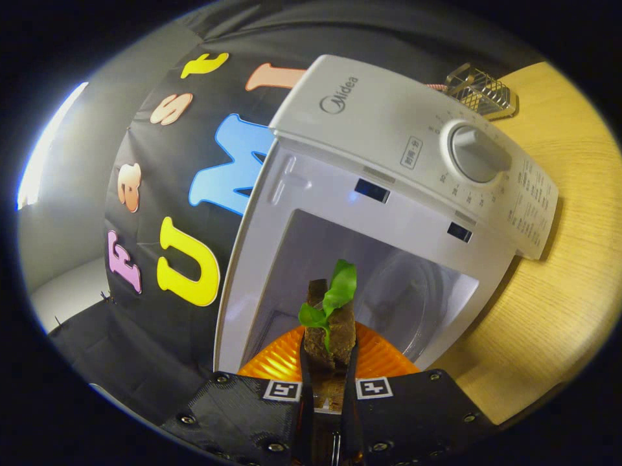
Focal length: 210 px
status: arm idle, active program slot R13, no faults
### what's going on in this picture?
a gripper is holding a brown block with green leaves on it in front of an open white microwave, with colourful letters on a black cloth beside it.

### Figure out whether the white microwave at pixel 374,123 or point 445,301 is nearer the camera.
the white microwave at pixel 374,123

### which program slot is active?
the active program slot is R13.

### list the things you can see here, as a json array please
["white microwave", "grey dial", "brown block with green leaves", "orange ribbed object", "black gripper", "square black and white markers", "colourful letters", "black cloth", "wire basket", "wooden surface"]

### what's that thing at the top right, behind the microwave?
it's a small metal wire basket.

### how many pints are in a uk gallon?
there are 8 pints in a uk gallon.

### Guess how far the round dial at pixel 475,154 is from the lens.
8.8 centimetres

